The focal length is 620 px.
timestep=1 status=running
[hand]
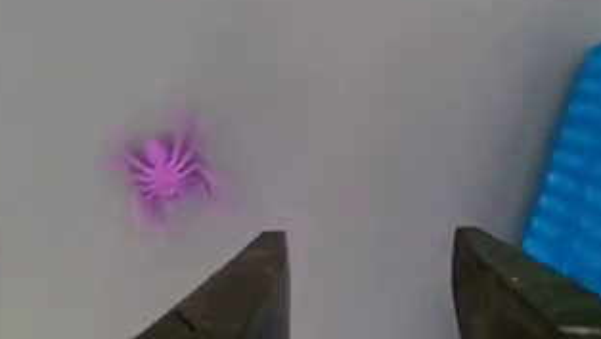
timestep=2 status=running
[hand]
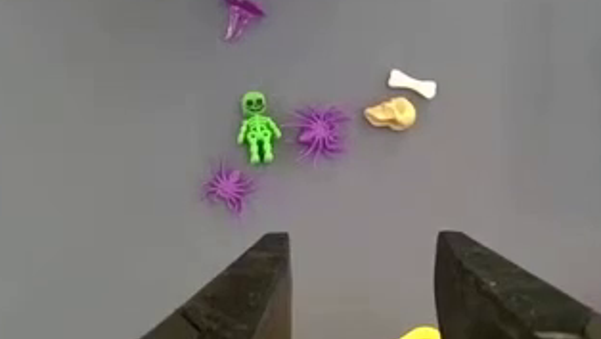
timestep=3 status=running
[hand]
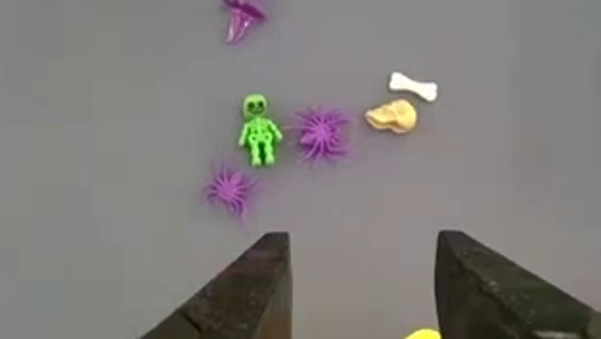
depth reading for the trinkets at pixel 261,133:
11.8 inches
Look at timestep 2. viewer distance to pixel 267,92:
12.3 inches
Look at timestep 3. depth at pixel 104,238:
11.5 inches
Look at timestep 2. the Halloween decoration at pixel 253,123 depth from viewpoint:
11.8 inches
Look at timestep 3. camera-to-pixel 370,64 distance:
12.7 inches
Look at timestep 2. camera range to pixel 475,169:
12.5 inches
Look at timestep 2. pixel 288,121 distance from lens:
12.3 inches
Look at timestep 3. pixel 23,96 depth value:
11.8 inches
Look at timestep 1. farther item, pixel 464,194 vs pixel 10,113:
pixel 464,194
